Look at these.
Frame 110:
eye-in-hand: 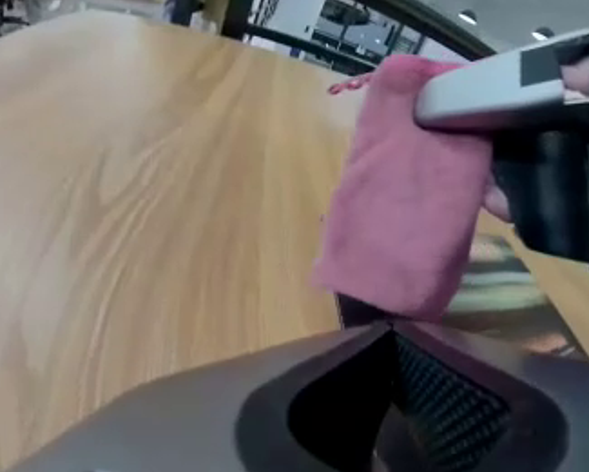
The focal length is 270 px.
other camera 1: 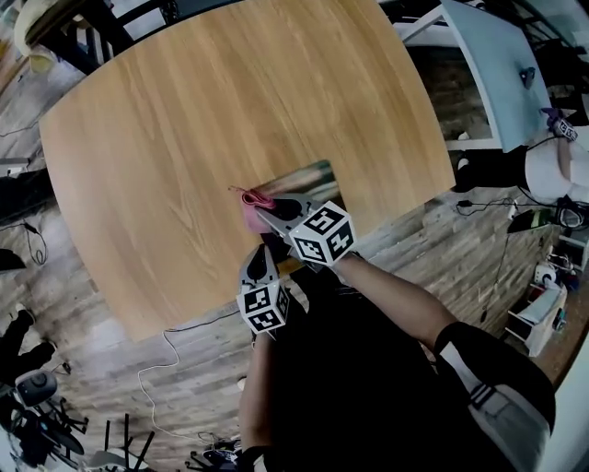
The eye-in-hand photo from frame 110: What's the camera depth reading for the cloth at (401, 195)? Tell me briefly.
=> Close to 13.0 cm.
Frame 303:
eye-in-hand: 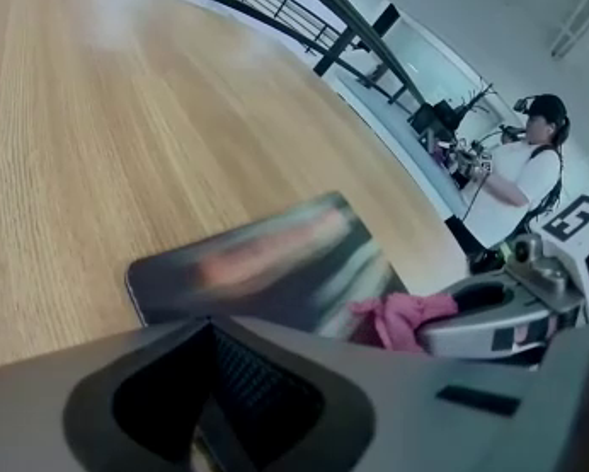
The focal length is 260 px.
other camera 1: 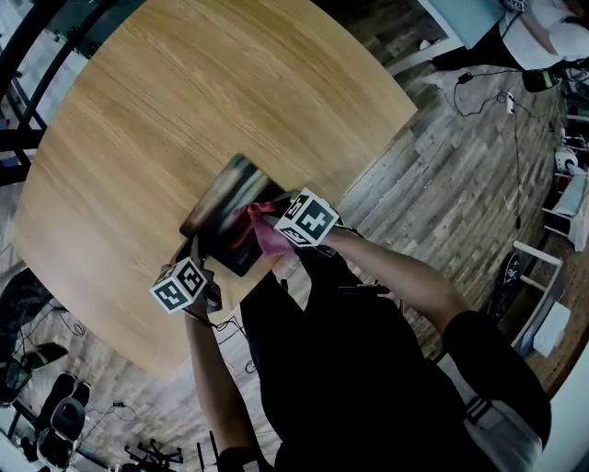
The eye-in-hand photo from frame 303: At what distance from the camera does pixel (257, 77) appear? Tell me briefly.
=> Somewhere near 33.6 cm.
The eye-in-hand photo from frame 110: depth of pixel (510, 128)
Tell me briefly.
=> Somewhere near 8.9 cm.
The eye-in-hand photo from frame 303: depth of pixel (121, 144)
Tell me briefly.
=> Close to 12.0 cm.
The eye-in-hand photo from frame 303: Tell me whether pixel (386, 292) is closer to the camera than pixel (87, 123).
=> no
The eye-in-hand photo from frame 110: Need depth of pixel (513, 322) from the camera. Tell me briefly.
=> About 17.9 cm from the camera.
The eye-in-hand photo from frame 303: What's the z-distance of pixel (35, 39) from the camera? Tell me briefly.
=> Somewhere near 9.3 cm.
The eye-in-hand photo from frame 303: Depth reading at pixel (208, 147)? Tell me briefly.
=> 17.5 cm or so.
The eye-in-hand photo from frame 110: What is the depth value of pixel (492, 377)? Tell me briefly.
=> Roughly 5.8 cm from the viewpoint.
